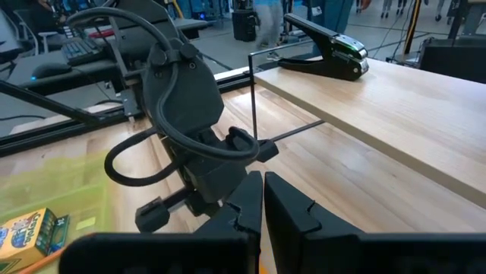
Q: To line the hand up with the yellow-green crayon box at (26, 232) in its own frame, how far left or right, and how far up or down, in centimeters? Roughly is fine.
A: left: 29 cm, then down: 17 cm
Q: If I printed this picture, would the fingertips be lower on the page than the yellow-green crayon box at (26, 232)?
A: no
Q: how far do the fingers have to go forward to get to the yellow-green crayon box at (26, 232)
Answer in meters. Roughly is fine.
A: 0.16 m
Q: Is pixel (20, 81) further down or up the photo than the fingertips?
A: up
